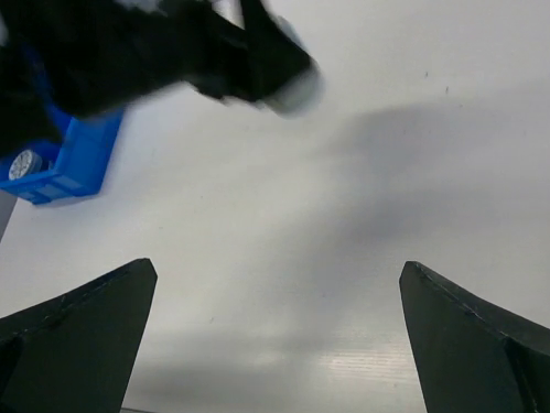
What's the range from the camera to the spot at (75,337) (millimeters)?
99 mm
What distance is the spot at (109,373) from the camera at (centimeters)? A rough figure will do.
12 cm
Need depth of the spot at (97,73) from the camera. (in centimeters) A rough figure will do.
29 cm
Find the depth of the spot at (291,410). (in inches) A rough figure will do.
16 in
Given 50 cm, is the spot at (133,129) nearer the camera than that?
no
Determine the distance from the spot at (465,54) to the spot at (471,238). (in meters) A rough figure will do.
0.23 m
